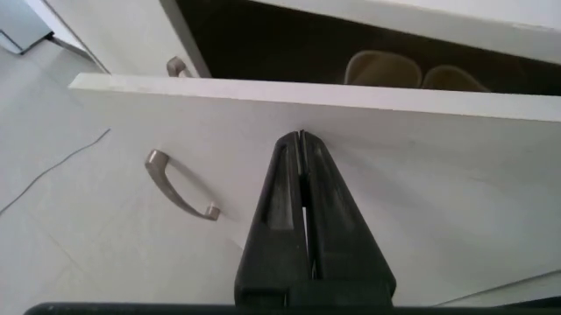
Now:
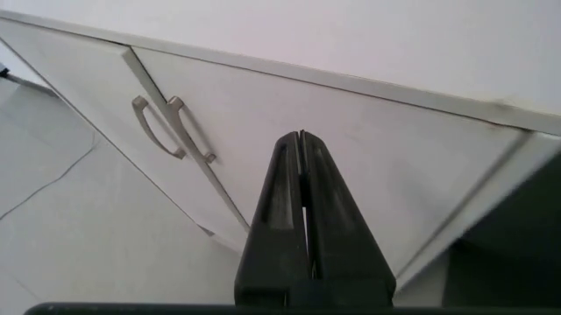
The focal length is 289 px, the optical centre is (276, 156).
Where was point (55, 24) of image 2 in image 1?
out of view
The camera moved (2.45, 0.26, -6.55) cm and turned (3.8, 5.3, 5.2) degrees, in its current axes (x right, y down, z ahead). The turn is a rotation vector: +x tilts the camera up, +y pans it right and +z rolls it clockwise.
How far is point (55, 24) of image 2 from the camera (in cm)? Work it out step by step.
Match in image 1: out of view, so can't triangulate
Estimated depth ≈ 34.2 cm
